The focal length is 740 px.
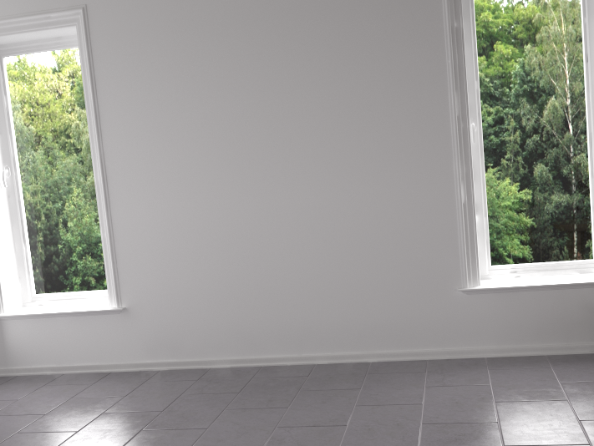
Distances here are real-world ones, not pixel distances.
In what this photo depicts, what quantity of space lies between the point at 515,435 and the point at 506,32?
223 centimetres

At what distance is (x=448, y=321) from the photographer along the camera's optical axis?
3923 millimetres

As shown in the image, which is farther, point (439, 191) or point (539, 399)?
point (439, 191)

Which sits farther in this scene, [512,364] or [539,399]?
[512,364]

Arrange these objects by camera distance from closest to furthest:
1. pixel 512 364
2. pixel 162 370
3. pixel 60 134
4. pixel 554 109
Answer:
1. pixel 512 364
2. pixel 554 109
3. pixel 162 370
4. pixel 60 134

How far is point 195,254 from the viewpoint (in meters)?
4.17

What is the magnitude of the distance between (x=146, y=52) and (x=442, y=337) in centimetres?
224

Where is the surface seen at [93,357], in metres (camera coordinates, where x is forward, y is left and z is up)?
(4.34, 1.19, -0.79)

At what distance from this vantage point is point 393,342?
3.99 m

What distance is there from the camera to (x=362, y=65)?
154 inches

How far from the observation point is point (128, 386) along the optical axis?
3.97 metres

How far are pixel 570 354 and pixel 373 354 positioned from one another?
1020 millimetres

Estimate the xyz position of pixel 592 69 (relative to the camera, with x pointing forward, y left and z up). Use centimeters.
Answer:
(390, -155, 80)

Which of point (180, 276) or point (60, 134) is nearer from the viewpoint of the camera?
point (180, 276)

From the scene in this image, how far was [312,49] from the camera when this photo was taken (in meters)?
3.95

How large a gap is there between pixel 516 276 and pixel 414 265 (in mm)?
603

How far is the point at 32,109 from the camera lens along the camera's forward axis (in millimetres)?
4583

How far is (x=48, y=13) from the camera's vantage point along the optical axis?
421 cm

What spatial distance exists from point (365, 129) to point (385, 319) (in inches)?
40.4

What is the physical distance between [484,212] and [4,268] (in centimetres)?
287

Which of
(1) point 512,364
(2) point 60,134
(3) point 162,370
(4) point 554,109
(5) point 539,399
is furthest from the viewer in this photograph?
(2) point 60,134

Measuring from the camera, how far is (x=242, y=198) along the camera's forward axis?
13.4 ft

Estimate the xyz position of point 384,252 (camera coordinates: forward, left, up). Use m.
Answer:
(3.96, -0.47, -0.16)
